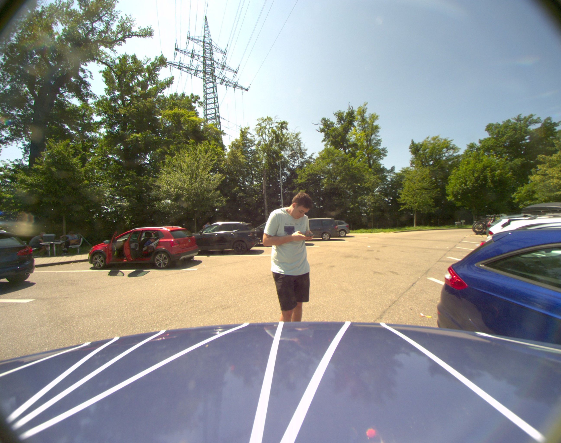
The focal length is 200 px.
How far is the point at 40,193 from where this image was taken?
36.0 feet

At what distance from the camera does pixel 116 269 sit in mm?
7594

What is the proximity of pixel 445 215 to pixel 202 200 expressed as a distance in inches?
1626

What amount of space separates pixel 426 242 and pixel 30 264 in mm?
18203

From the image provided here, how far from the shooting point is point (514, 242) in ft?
11.1

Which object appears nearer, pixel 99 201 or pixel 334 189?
pixel 99 201

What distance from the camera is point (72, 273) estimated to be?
7.16m

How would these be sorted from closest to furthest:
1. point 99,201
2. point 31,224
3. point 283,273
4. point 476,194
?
point 283,273, point 99,201, point 31,224, point 476,194

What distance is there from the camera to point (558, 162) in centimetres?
1409

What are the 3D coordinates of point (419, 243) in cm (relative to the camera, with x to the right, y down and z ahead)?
(871, 126, 1246)

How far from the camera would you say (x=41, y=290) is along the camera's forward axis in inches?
214

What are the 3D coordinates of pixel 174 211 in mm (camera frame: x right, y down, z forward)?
(-10570, -1185, 19418)

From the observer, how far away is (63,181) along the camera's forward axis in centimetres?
1195

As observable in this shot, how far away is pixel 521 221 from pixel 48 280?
56.0ft

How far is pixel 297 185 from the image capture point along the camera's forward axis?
26.5 meters

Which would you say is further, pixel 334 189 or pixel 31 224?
pixel 334 189

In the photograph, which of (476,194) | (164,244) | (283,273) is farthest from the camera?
(476,194)

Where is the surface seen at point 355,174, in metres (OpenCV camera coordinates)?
(11.30, -7.50, 30.18)

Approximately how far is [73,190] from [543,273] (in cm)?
1805

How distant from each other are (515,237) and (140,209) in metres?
24.4

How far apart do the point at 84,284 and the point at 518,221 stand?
15390 mm

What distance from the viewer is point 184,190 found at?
52.1 feet

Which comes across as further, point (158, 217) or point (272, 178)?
point (272, 178)
